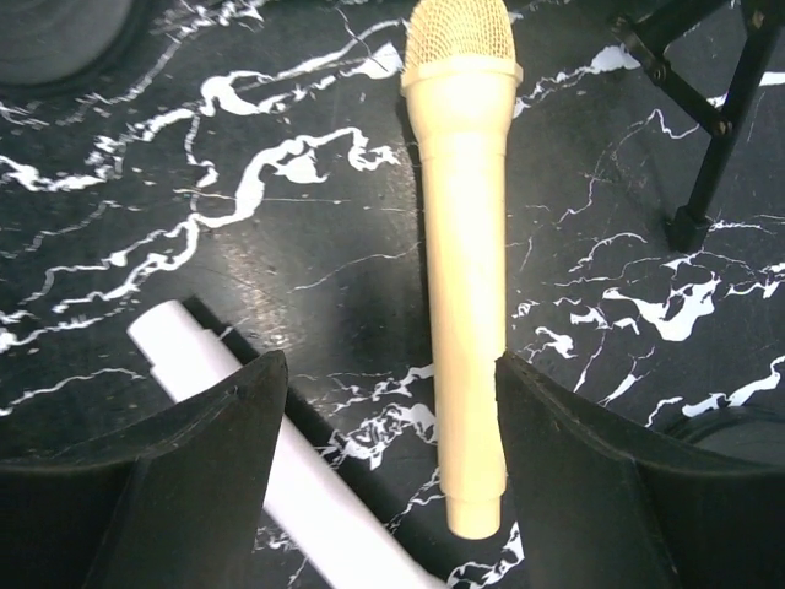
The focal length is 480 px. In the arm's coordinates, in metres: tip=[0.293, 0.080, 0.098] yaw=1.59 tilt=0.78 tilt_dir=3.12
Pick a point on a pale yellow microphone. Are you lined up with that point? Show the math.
Pale yellow microphone: at (461, 79)
Spot straight below the gripper: (382, 325)
Error right in the image ≈ 0.028 m
Error up in the image ≈ 0.099 m
Image right, in the arm's axes = (cos(yaw), sin(yaw)) = (cos(1.59), sin(1.59)) = (-0.019, 1.000)
Image up, in the arm's axes = (-sin(yaw), cos(yaw)) = (-1.000, -0.019)
Move = error right × image right + error up × image up = 0.028 × (-0.019, 1.000) + 0.099 × (-1.000, -0.019) = (-0.100, 0.026) m
Goal = tip + move = (0.293, 0.080) + (-0.100, 0.026) = (0.193, 0.106) m
Length of the move = √((-0.100)² + 0.026²) = 0.103 m
Lined up (within 0.02 m)? 0.103 ≥ 0.02, so no
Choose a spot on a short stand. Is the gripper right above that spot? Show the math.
Short stand: at (647, 37)
Spot straight below the gripper: (382, 325)
Error right in the image ≈ 0.109 m
Error up in the image ≈ 0.124 m
Image right, in the arm's axes = (cos(yaw), sin(yaw)) = (cos(1.59), sin(1.59)) = (-0.019, 1.000)
Image up, in the arm's axes = (-sin(yaw), cos(yaw)) = (-1.000, -0.019)
Move = error right × image right + error up × image up = 0.109 × (-0.019, 1.000) + 0.124 × (-1.000, -0.019) = (-0.126, 0.107) m
Goal = tip + move = (0.293, 0.080) + (-0.126, 0.107) = (0.167, 0.187) m
Length of the move = √((-0.126)² + 0.107²) = 0.165 m
Lined up (within 0.02 m)? 0.165 ≥ 0.02, so no
